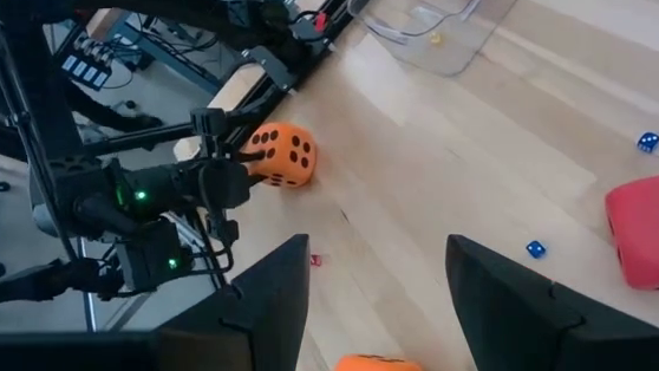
Prompt: Which one is farther, camera-wise: the spot at pixel (144, 197) or the spot at pixel (476, 75)?
Response: The spot at pixel (476, 75).

Prompt: Could you estimate how far the spot at pixel (25, 253) is from the camera?
Response: 3317 millimeters.

Prompt: For the spot at pixel (142, 32) and the spot at pixel (542, 134), whose distance to the camera is larger?
Response: The spot at pixel (142, 32).

Prompt: What is the depth value of the spot at pixel (543, 199)?
Response: 401 millimeters.

Prompt: From where this photo was taken, how far away is the spot at pixel (54, 278)?
Response: 742 millimeters.

